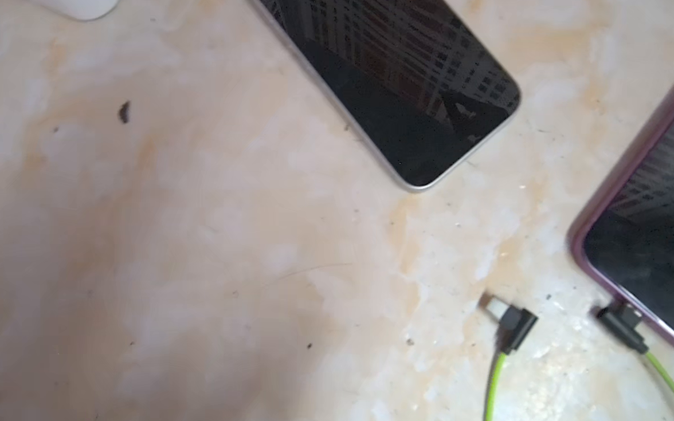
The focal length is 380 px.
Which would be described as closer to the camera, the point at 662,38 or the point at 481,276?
the point at 481,276

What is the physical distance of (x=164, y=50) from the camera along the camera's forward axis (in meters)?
0.207

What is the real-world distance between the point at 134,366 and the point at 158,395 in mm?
17

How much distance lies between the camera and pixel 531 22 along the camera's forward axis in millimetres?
199

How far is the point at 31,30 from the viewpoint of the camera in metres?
0.214

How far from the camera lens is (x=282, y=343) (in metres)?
0.171

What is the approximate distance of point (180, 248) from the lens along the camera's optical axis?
183 mm

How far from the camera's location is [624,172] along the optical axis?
0.576 feet

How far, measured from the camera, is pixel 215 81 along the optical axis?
201 millimetres

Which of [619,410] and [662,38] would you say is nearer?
[619,410]

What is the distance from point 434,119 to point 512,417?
0.420 ft

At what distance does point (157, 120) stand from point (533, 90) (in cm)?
18.6

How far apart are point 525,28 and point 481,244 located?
10.6 centimetres

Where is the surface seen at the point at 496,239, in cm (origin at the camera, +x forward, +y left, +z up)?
(17.6, -7.3, -1.3)

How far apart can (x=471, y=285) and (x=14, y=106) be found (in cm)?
24.4

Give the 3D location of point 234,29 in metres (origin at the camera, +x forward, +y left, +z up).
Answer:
(0.207, 0.053, 0.087)

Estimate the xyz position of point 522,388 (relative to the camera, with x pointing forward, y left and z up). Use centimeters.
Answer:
(16.2, -8.0, -7.2)

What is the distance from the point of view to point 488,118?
7.14 inches

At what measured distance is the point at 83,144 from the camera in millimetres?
197

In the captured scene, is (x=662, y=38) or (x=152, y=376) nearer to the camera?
(x=152, y=376)

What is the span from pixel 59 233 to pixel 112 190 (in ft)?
0.103
